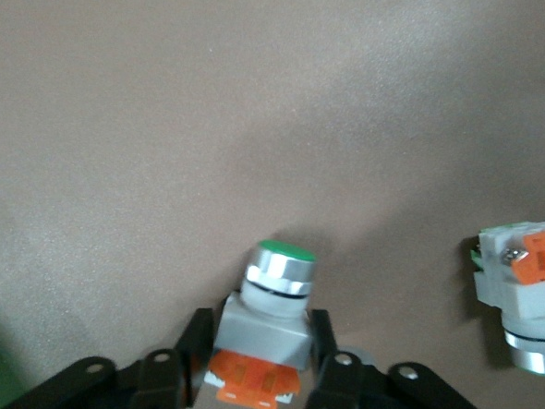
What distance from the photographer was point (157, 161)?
0.527ft

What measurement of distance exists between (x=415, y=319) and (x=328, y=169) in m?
0.08

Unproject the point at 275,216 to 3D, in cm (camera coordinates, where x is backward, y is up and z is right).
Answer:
(-16.3, -0.5, 0.2)

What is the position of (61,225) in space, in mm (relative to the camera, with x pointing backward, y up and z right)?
(-160, -9, -93)

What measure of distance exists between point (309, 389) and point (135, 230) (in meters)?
0.11

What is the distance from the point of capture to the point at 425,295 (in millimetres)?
166

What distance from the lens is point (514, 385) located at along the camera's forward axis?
169 millimetres

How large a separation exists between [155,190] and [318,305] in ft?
0.30

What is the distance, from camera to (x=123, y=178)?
161 millimetres

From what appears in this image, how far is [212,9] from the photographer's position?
0.16 metres

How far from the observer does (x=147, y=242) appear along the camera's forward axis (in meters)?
0.16

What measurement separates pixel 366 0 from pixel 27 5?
0.486 ft

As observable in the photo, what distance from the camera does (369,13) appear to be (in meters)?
0.16

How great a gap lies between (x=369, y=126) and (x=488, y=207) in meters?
0.07

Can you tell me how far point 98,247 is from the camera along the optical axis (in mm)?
161

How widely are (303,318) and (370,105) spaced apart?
9.9cm

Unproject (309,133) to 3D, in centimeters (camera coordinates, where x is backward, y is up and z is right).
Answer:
(-16.2, 3.2, 1.7)

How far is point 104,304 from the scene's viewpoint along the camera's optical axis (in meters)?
0.16
